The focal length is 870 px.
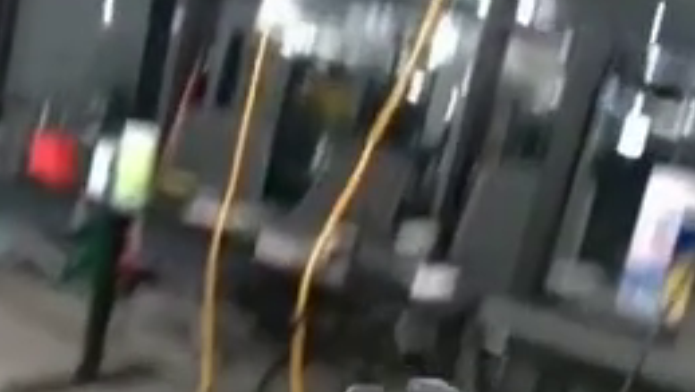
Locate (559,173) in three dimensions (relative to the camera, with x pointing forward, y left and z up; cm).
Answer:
(124.5, -29.7, 3.0)

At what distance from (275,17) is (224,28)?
1.059ft

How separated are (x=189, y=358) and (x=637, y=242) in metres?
3.017

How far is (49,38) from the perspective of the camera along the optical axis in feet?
17.296

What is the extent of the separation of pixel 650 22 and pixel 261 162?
183.5cm

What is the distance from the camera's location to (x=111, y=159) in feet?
9.553

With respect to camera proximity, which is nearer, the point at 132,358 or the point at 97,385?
the point at 97,385

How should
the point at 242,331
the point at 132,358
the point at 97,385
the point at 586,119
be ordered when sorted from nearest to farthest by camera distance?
1. the point at 586,119
2. the point at 97,385
3. the point at 132,358
4. the point at 242,331

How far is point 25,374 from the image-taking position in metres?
3.420

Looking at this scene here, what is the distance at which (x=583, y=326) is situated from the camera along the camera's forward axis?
1235mm

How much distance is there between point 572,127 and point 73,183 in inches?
84.25

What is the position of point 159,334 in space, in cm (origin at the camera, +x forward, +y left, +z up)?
(438.5, 96.8, -71.1)

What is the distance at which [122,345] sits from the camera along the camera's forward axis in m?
4.086

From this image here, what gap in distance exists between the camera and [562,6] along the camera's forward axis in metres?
3.972

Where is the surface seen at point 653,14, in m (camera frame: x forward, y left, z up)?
(3.823, -1.298, 0.766)

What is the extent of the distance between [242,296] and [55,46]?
2.010 metres

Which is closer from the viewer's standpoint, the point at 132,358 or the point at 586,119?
the point at 586,119

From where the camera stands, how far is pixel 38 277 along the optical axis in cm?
493.9

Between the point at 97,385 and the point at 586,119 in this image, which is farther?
the point at 97,385

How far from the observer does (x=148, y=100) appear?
4936 millimetres

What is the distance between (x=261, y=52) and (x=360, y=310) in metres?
2.323

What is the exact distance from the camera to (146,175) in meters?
2.874

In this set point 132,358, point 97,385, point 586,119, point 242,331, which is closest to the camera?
point 586,119
